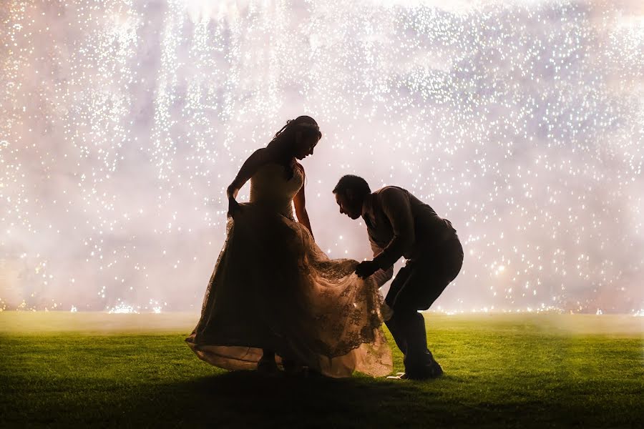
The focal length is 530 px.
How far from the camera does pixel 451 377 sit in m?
5.30

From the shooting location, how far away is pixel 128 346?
802cm

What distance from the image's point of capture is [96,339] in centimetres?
912

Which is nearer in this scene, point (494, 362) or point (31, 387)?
point (31, 387)

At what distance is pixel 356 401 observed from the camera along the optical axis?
417cm

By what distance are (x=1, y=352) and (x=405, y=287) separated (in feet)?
18.1

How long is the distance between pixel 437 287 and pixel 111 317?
1191 centimetres

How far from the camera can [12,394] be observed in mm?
4418

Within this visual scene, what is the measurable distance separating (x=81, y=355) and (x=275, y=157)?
157 inches

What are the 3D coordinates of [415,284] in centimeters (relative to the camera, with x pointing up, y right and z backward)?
(-70, 94, -537)

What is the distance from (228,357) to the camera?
5.16 metres

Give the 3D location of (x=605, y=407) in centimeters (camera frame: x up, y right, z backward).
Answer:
(-147, 214, -404)

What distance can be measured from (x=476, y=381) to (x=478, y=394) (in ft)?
2.08

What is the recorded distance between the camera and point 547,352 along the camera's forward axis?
764cm

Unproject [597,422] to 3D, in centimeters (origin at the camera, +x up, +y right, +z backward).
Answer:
(-142, 188, -364)

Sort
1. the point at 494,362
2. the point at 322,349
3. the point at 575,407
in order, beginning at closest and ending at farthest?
the point at 575,407 < the point at 322,349 < the point at 494,362

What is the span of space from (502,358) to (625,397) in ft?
8.15

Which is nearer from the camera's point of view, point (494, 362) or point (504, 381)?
point (504, 381)

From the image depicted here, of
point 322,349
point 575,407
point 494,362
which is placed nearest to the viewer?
point 575,407

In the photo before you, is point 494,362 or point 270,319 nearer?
point 270,319

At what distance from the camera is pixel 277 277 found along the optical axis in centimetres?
510

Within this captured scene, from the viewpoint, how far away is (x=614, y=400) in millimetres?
4316

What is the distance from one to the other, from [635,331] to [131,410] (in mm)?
11111
